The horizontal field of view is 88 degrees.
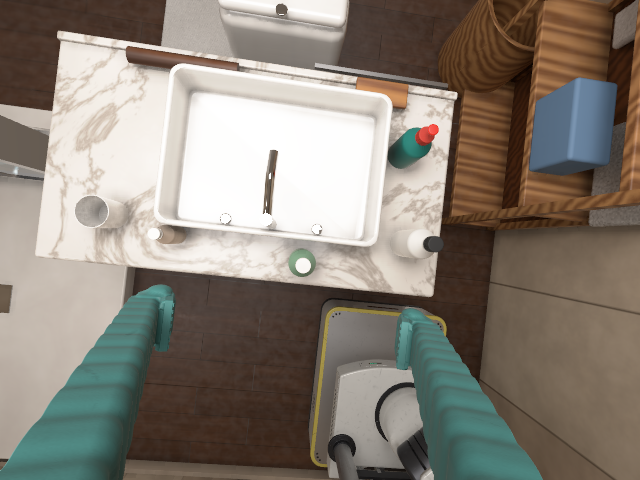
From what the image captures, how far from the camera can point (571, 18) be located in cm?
111.2

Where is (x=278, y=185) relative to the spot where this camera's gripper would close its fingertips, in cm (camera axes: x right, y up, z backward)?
(-7.3, 20.7, -51.2)

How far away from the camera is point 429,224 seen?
0.843 metres

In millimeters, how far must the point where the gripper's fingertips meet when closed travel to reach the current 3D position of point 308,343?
1394

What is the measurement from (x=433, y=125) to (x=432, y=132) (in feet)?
0.045

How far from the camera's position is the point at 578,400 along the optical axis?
112.5 cm

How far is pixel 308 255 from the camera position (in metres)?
0.691

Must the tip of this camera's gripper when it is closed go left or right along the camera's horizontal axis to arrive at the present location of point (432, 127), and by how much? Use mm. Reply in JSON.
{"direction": "right", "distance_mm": 245}

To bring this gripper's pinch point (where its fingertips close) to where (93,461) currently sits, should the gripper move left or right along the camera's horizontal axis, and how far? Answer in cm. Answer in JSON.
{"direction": "left", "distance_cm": 2.4}

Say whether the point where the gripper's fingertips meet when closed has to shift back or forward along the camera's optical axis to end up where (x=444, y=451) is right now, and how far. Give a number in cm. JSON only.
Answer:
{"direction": "back", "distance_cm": 18.2}

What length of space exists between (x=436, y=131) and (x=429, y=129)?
0.014 m

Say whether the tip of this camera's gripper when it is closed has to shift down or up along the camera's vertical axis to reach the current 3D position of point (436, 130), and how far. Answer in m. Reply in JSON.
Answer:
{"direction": "up", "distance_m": 0.285}

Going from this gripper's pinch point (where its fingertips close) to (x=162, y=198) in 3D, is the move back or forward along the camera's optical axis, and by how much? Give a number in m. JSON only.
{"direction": "forward", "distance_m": 0.404}

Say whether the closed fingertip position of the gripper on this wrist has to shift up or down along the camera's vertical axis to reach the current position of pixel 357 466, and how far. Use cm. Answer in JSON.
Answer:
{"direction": "down", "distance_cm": 66.0}

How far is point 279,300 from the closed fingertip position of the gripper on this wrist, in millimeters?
1343

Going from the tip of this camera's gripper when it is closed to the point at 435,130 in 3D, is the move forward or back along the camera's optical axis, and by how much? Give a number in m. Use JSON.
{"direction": "forward", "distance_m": 0.344}

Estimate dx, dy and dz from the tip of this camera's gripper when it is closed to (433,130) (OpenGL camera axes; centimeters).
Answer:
(24.7, 28.5, -34.4)

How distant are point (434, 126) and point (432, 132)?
12 millimetres

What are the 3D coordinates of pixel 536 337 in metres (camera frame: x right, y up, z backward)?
(0.881, -0.397, -1.342)

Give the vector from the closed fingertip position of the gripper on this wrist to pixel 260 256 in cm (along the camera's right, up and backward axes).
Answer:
(-11.8, 3.3, -51.6)
